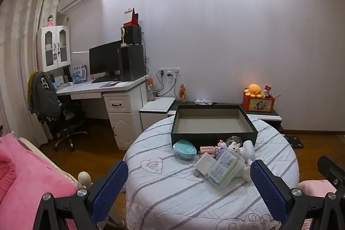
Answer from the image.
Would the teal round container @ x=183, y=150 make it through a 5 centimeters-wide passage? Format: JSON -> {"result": false}
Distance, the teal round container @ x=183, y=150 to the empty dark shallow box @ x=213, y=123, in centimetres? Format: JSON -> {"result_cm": 23.6}
